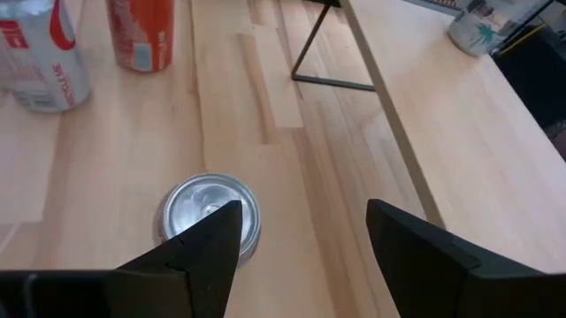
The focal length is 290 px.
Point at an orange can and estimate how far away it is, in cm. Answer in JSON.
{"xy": [140, 18], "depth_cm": 27.8}
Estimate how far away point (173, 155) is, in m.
0.30
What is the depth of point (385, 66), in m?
0.26
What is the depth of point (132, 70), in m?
0.34
